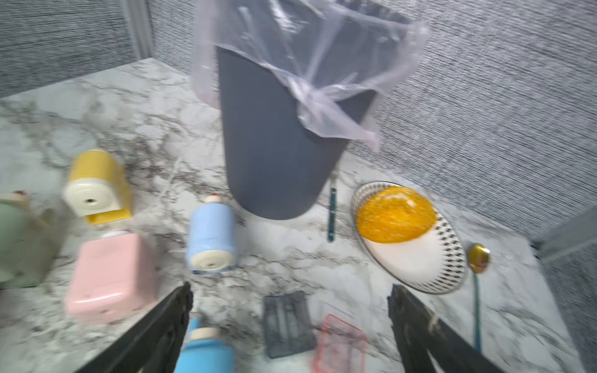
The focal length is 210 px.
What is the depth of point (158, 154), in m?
0.42
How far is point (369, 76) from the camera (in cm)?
18.6
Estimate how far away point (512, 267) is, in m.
0.42
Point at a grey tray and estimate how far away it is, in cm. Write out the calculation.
Location: (287, 323)
Edge pixels: (262, 329), (310, 320)
Span in pixels = √((310 - 262)² + (329 - 320)²) = 49 px
Physical span ≈ 6.5 cm
Depth = focal length × physical span / span in pixels = 210 × 6.5 / 49 = 27.9 cm
